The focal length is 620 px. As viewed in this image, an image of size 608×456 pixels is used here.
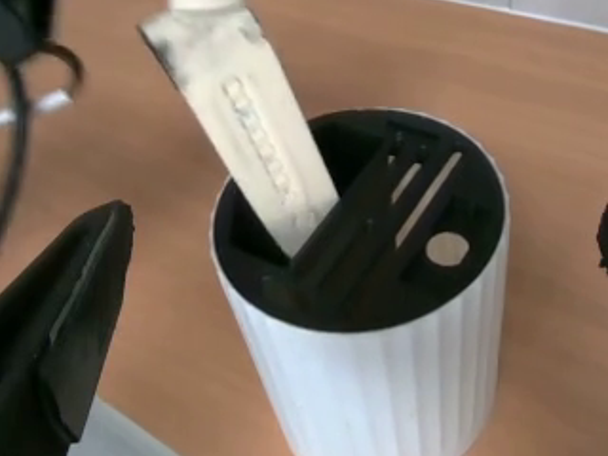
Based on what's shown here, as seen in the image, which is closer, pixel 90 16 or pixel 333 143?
pixel 333 143

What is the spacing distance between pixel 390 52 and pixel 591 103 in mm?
237

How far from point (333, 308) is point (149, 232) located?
1.182 feet

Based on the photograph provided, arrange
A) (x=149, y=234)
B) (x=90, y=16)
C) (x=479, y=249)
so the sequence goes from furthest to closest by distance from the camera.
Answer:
(x=90, y=16), (x=149, y=234), (x=479, y=249)

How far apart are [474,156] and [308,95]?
15.46 inches

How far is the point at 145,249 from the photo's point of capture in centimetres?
59.5

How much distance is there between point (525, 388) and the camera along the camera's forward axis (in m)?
0.426

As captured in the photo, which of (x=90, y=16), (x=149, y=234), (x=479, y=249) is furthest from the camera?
(x=90, y=16)

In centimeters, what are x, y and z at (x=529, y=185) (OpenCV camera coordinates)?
(20.1, -3.8, 54.3)

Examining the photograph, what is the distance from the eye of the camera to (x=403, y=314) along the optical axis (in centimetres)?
28.3

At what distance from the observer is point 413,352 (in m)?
0.293

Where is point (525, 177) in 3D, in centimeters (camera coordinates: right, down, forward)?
(20.0, -4.6, 55.1)

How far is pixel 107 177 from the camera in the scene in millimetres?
686

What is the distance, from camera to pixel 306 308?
11.53 inches

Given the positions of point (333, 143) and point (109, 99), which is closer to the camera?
point (333, 143)

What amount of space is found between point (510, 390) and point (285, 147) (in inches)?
9.85

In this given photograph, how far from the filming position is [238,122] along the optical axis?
0.290 m

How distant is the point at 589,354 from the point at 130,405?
349mm

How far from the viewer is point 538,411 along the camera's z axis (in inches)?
16.29

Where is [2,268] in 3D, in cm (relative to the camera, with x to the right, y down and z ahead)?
(-28.3, 3.8, 59.1)

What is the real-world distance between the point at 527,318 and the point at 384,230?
20.7 centimetres

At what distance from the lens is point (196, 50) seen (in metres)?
0.267

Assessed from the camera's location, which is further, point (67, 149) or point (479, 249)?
point (67, 149)
